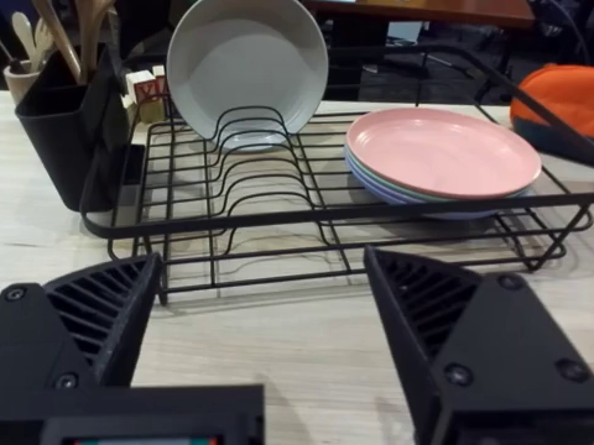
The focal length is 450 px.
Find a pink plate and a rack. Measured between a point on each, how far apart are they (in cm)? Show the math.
Pink plate: pixel (444, 153), depth: about 46.0 cm
Rack: pixel (217, 190), depth: about 47.6 cm
Offset in the image plane: about 23.5 cm
Depth offset = 47.6 - 46.0 = 1.6 cm
Straight-line distance = sqrt(offset in the image plane^2 + depth offset^2) = sqrt(23.5^2 + 1.6^2) = 23.6 cm
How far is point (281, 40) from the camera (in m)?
0.503
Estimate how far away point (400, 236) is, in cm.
42.0
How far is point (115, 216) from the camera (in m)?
0.399
